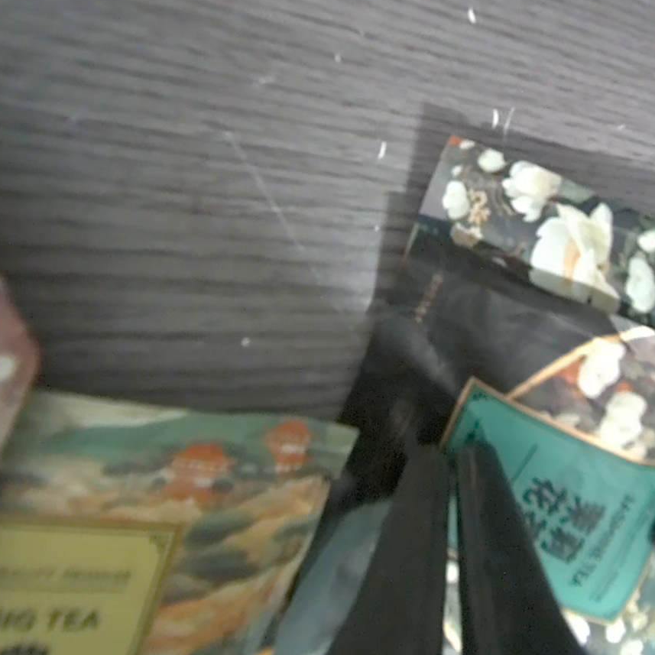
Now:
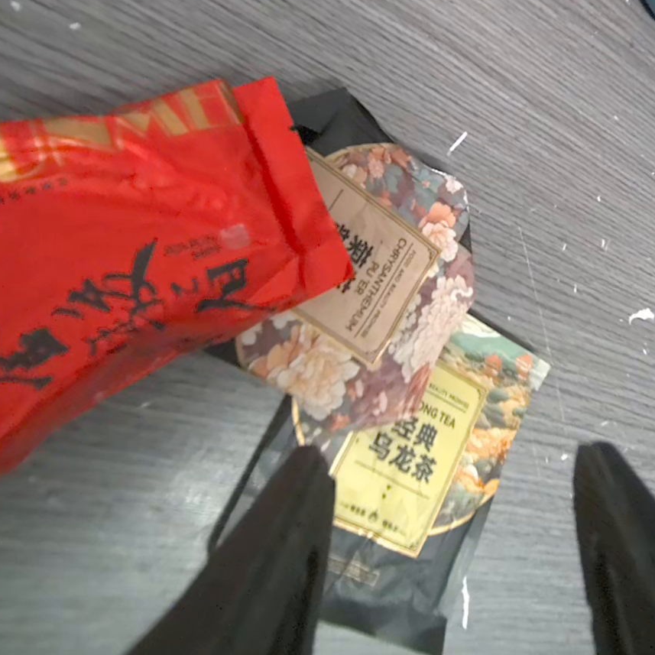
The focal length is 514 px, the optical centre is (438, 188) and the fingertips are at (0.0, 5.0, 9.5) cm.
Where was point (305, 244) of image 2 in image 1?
out of view
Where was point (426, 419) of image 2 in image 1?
[5, 638]
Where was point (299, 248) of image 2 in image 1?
out of view
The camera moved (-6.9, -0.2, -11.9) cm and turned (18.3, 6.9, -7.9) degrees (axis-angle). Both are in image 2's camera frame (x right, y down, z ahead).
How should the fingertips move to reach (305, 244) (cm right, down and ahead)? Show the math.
Match in image 1: out of view, so can't triangulate
Depth by eye ≈ 12.7 cm
Right of the camera = (x − centre x) × depth / focal length = (305 − 438) × 12.7 / 514 = -3.3 cm
Down from the camera = (y − centre y) × depth / focal length = (244 − 188) × 12.7 / 514 = 1.4 cm
From the fingertips = (right, down, depth) − fingertips = (-3.3, 1.4, 12.7) − (0.0, 5.0, 9.5) = (-3.3, -3.6, 3.2) cm
Between the fingers? no
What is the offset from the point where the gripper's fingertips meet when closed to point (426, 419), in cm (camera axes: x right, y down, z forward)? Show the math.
Match in image 1: (5, 638)
Lens distortion: small
Without the rotation = (5, 638) rotated by (-18.3, -6.9, 7.9) degrees = (-508, 1070)
Shift in x = -508 − 426 = -934 px
Pixels from centre = -508 − 438 = -946 px
Depth = (focal length × move right − pixels from centre × move ahead) / shift = (514 × (-6.9) − (-946) × (-11.9)) / (-934) = (-3546.6 − 11257.4) / (-934) = -14804 / (-934) = 15.9 cm
Right of the camera ≈ -0.4 cm
Down from the camera ≈ 6.6 cm
From the fingertips = (right, down, depth) − fingertips = (-0.4, 6.6, 15.9) − (0.0, 5.0, 9.5) = (-0.4, 1.6, 6.4) cm
Between the fingers? no
